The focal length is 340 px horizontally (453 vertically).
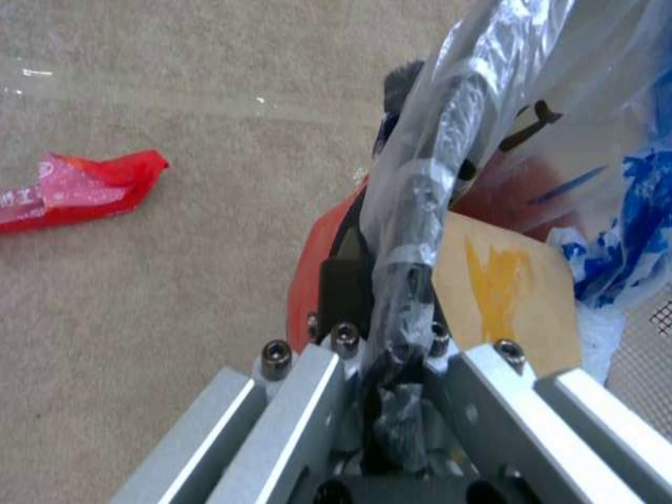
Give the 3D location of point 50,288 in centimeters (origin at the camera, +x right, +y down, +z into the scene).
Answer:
(-30.4, 3.0, 36.2)

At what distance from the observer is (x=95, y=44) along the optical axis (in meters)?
0.464

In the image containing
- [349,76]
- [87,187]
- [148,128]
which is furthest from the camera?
[349,76]

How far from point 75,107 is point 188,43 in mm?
173

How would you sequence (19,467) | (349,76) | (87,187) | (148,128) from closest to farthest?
(19,467) < (87,187) < (148,128) < (349,76)

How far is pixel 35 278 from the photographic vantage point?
35.9 centimetres

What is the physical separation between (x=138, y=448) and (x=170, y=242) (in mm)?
177

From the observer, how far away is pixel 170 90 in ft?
1.599

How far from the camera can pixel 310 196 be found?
1.714 feet

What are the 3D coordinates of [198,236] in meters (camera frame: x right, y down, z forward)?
(-0.176, -0.014, 0.440)

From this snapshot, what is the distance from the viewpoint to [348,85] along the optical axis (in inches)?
24.58

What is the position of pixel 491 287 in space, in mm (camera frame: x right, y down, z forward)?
(76, 13, 165)

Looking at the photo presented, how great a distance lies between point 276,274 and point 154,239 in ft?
0.503

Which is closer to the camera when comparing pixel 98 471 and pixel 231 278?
pixel 98 471

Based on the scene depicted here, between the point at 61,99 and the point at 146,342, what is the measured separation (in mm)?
261

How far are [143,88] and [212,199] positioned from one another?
15.5 centimetres

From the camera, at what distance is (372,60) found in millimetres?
671

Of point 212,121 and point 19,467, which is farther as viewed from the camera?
point 212,121

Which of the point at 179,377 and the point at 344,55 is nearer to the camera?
the point at 179,377

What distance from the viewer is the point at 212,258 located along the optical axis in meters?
0.439

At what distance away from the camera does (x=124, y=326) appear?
378 mm

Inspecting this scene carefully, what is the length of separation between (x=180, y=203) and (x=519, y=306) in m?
0.409

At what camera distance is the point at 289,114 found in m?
0.554
